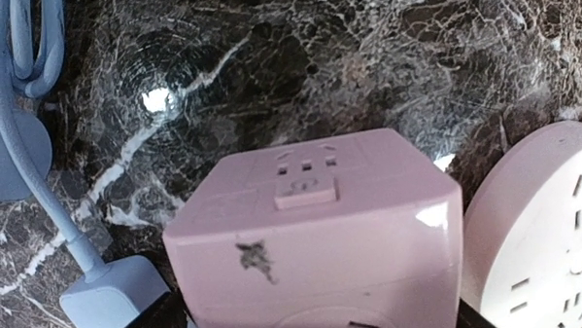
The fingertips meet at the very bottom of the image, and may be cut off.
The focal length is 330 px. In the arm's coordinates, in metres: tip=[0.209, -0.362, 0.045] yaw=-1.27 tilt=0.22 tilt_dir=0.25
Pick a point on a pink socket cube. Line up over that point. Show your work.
Pink socket cube: pixel (316, 250)
Going straight down, the gripper lands at: (308, 259)
Error right in the picture ~ 0.001 m
Error up in the picture ~ 0.038 m
Picture right, in the arm's axes = (cos(yaw), sin(yaw)) = (cos(-1.27), sin(-1.27)) = (0.296, -0.955)
Picture up, in the arm's axes = (-sin(yaw), cos(yaw)) = (0.955, 0.296)
Move = error right * picture right + error up * picture up = 0.001 * (0.296, -0.955) + 0.038 * (0.955, 0.296) = (0.037, 0.010) m
New position = tip + move = (0.209, -0.362) + (0.037, 0.010) = (0.246, -0.352) m
Distance to move = sqrt(0.037**2 + 0.010**2) = 0.038 m
Lined up before the move (within 0.02 m)? 0.038 >= 0.02, so no
